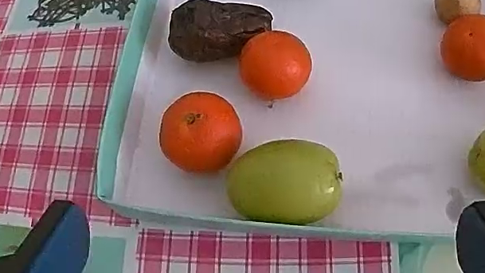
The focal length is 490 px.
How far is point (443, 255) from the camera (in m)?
0.21
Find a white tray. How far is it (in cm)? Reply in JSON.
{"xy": [380, 101], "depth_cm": 25.0}
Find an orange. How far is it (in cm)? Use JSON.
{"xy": [198, 137], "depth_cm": 21.6}
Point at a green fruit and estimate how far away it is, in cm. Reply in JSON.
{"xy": [282, 180], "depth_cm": 20.1}
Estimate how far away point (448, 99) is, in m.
0.25
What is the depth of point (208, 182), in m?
0.23
